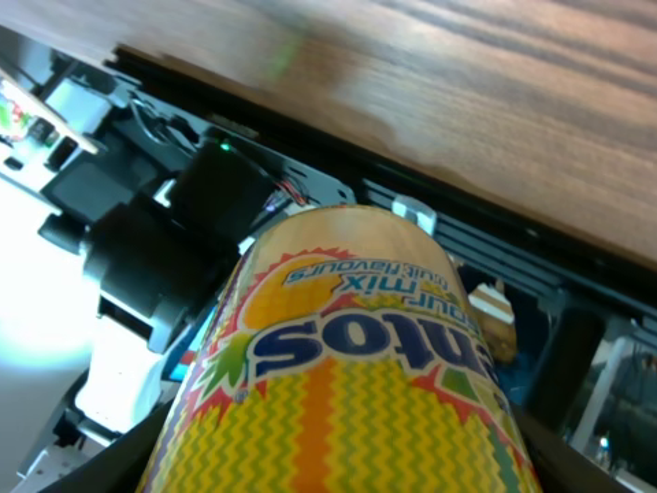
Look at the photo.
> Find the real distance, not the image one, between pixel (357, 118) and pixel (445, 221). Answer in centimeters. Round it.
8cm
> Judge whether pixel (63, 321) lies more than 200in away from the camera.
no
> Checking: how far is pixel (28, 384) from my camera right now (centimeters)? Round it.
276cm
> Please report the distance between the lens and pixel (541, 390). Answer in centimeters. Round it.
23cm
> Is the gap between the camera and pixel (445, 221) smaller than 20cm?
no
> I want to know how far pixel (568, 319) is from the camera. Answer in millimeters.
244mm
